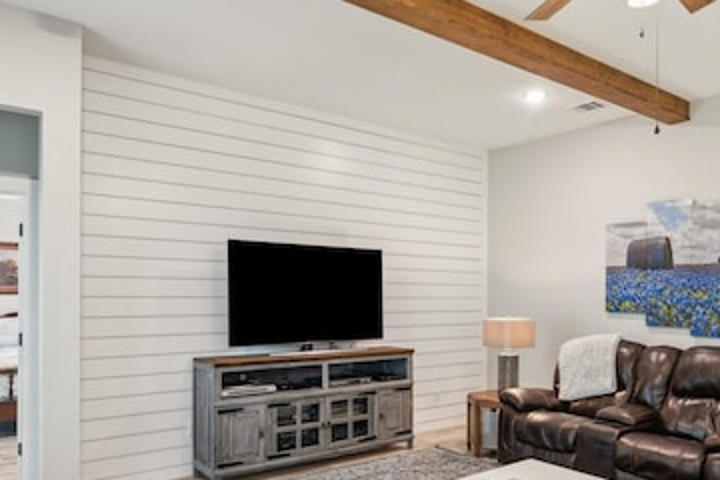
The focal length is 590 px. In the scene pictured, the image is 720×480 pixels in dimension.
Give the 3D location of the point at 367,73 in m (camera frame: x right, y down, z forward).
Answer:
(0.08, -1.15, 4.28)

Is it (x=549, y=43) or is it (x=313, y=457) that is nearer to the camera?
(x=549, y=43)

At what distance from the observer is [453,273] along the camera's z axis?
5.98m

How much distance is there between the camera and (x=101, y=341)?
13.6 feet

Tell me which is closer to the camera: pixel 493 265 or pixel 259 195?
pixel 259 195

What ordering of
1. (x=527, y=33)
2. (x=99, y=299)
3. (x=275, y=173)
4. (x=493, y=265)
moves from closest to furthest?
(x=527, y=33), (x=99, y=299), (x=275, y=173), (x=493, y=265)

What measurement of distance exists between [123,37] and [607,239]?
3883 mm

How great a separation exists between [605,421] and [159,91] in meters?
3.80

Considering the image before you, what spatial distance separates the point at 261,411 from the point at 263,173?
184 centimetres

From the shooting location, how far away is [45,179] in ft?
12.2

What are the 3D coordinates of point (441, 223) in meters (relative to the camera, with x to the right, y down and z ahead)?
(0.84, -0.16, 5.94)

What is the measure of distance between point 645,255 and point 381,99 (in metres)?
2.48

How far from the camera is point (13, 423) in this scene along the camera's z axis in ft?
20.0

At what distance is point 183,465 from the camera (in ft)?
14.3

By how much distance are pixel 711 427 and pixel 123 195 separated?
4.16 meters

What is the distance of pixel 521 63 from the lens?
11.7ft

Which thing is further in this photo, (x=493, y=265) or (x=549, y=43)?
(x=493, y=265)

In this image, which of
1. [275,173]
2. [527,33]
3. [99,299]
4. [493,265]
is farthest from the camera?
[493,265]

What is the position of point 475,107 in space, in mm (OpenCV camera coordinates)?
(969, -1084, 4912)

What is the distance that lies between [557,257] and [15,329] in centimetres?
581

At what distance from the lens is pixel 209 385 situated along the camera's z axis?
4.20 metres

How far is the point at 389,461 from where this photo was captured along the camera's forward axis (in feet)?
14.9

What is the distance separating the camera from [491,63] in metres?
3.99
